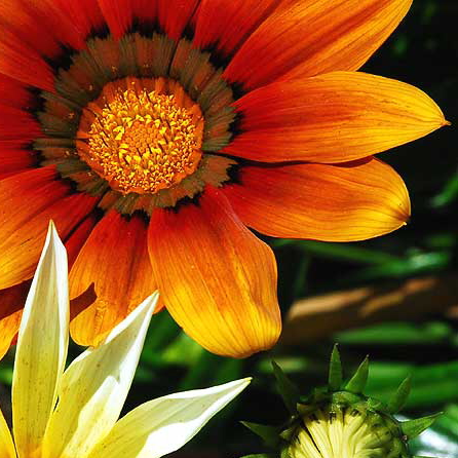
The orange petal at pixel x=332, y=119 less wide than 1 in?
A) Yes
B) No
A)
